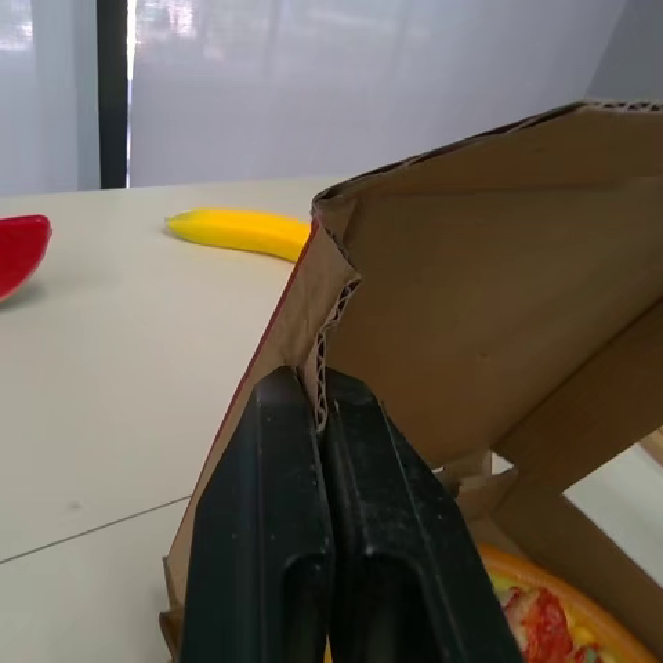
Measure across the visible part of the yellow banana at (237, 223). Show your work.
Real span ≈ 3.5 cm
Endpoints: (233, 247), (240, 210)
Span in pixels = sqrt((240 - 233)^2 + (247 - 210)^2) = 38 px
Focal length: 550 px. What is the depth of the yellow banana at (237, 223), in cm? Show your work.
Distance from the camera = focal length * real span / span in pixels = 550 * 3.5 / 38 = 50.7 cm
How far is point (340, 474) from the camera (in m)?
0.065
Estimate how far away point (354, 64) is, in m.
0.819
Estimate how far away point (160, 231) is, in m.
0.519
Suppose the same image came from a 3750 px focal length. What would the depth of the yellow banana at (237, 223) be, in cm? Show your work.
Distance from the camera = focal length * real span / span in pixels = 3750 * 3.5 / 38 = 345.4 cm
